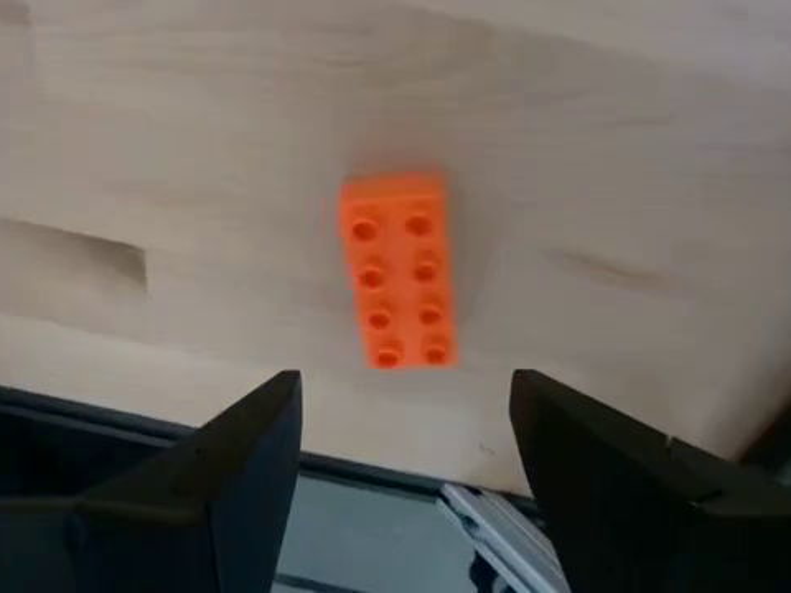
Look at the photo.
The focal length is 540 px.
longest extent of the orange brick (cm): 6.4
the orange brick range from camera (cm): 16.2
the orange brick width (cm): 3.0
